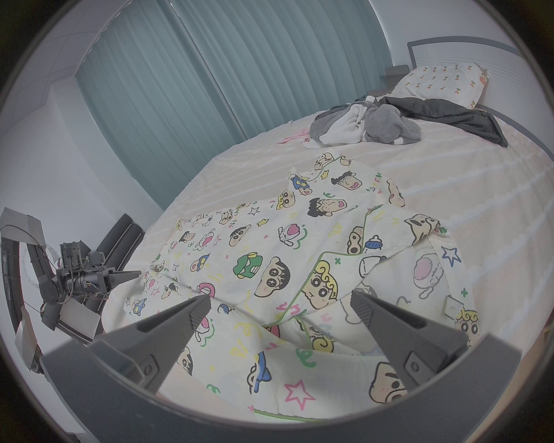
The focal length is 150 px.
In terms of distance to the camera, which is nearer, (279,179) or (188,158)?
(279,179)

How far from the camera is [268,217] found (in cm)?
27.7

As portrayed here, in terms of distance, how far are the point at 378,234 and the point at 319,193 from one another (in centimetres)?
12.9

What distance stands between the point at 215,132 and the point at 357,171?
1548 mm

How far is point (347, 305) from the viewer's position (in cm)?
12.5

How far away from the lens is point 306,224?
8.31 inches

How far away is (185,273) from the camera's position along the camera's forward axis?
262mm

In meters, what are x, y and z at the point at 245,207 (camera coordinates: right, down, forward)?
(-0.071, -0.032, 0.332)

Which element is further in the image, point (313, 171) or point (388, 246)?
point (313, 171)

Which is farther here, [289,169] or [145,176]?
[145,176]

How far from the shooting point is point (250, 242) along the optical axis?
24.8 cm

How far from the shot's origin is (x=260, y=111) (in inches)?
46.73

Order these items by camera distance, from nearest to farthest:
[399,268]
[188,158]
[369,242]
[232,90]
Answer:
1. [399,268]
2. [369,242]
3. [232,90]
4. [188,158]

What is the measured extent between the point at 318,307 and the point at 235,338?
0.09 meters

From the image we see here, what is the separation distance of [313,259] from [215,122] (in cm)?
161.7

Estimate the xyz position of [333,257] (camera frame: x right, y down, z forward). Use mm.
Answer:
(62, 40, 156)

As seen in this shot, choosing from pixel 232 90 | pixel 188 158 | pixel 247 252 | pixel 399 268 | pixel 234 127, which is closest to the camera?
pixel 399 268

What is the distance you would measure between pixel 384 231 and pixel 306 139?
0.46m

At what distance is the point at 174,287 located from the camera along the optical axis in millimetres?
211

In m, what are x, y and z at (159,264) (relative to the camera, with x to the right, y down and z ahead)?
(-0.307, 0.112, 0.322)

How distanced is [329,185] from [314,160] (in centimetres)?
15.1

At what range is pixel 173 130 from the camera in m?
1.25

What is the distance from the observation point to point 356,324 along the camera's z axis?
0.11 metres
